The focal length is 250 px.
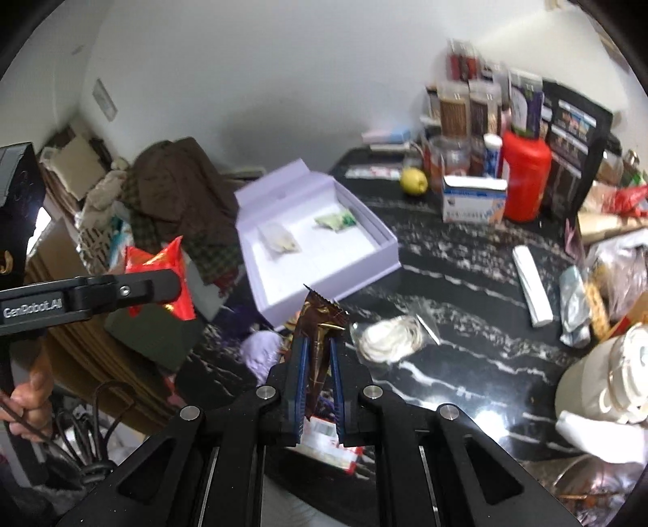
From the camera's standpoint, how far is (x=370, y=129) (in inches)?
23.86

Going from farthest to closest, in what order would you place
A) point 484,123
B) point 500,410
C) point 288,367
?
point 484,123
point 500,410
point 288,367

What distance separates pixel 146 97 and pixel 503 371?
1730 millimetres

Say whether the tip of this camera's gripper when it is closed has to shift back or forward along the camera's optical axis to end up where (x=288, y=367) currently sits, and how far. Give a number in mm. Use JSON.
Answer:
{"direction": "back", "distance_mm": 38}

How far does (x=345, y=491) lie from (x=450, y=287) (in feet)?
1.01

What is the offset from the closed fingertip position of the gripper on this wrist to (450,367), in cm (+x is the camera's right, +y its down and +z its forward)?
(16.1, 7.6, 13.6)

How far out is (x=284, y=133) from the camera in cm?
76.5

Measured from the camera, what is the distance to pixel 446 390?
25.1 cm

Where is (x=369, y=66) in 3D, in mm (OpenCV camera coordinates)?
(124, -520, 445)

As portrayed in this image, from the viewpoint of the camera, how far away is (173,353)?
1.09 metres

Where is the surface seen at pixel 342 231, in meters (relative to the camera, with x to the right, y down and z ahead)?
(0.041, -0.085, 0.457)

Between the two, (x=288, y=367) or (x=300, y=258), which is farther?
(x=300, y=258)

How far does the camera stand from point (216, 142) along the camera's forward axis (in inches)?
37.74

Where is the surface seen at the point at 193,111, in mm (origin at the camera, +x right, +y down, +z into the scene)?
(-564, -742, 834)

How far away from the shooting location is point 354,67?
0.47 metres

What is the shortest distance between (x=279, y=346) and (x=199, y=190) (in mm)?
818

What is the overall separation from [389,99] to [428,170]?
0.742 feet

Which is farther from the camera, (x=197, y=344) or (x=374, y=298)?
(x=197, y=344)

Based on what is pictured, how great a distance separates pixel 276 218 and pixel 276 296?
0.561ft

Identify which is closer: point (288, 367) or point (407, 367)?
point (288, 367)

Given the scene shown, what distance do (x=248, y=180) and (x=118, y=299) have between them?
1082 millimetres

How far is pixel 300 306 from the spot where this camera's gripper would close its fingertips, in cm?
22.7

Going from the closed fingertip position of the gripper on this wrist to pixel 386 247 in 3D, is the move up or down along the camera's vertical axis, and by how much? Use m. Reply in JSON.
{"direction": "up", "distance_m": 0.078}

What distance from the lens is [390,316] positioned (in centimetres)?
33.5

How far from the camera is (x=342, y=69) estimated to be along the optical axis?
482 millimetres

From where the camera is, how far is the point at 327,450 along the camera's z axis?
0.24 metres

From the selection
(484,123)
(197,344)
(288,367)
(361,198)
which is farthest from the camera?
(361,198)
